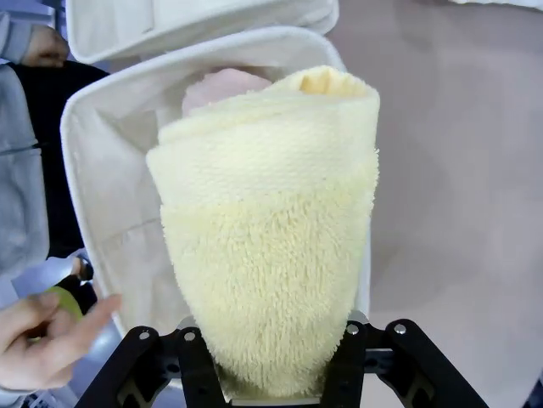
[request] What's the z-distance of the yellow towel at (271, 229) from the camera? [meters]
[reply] roughly 0.086 m
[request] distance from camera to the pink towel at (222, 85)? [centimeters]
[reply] roughly 23.3 cm
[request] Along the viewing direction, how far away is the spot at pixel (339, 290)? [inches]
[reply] roughly 3.8 in
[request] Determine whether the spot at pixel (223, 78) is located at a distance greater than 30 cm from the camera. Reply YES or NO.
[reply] NO
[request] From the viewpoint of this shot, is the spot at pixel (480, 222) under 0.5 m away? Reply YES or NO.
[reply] YES
